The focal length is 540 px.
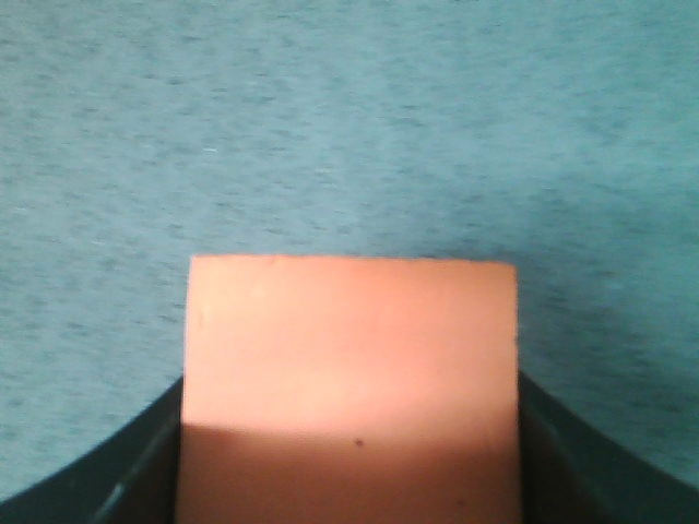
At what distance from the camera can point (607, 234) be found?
21.5 cm

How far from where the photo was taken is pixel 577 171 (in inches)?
8.78

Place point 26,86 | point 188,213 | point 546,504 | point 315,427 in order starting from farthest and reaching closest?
point 26,86, point 188,213, point 315,427, point 546,504

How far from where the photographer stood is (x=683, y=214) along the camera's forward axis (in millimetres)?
213

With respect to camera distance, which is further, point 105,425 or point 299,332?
point 105,425

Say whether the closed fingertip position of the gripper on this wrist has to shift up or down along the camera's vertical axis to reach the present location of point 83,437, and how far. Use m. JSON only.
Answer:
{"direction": "down", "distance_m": 0.045}

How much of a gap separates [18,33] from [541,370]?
0.30 metres

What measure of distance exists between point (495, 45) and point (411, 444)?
0.21 metres

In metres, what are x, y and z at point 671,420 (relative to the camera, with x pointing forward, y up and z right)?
(0.195, -0.062, 0.117)

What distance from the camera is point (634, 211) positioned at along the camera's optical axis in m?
0.22

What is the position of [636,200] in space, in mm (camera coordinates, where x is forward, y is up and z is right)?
(217, 20, 116)

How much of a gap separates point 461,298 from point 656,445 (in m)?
0.15

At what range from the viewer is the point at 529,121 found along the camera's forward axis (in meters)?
0.23

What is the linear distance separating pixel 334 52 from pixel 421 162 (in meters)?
0.07

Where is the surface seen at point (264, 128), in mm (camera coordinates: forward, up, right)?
(247, 55, -37)

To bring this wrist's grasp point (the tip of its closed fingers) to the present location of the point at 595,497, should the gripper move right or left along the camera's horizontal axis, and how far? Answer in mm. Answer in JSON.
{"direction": "right", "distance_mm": 27}

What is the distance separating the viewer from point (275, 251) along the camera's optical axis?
0.23 metres

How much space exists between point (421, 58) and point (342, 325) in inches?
7.39

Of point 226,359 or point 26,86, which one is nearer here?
point 226,359

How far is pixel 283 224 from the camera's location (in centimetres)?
23.3

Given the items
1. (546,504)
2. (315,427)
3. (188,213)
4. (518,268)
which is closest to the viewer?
(546,504)

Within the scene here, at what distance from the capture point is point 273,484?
0.08 metres

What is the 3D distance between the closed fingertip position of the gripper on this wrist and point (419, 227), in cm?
12.0

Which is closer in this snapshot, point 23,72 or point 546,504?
point 546,504

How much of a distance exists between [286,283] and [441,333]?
0.091ft

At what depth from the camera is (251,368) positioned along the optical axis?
0.09 metres

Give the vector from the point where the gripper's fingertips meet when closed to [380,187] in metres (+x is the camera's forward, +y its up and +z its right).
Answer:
(0.116, 0.059, 0.012)
